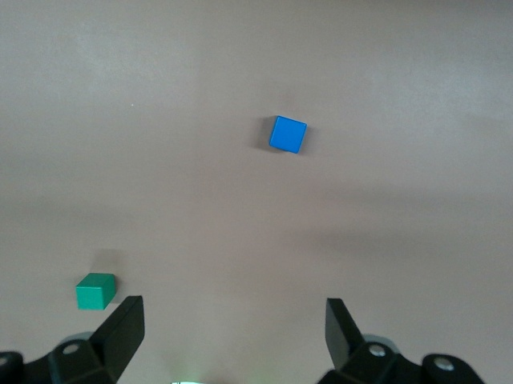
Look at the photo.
[request] Give me the width of the blue block @ [287, 135], please. Measure in cm. Leave out the unit.
[reply] 5
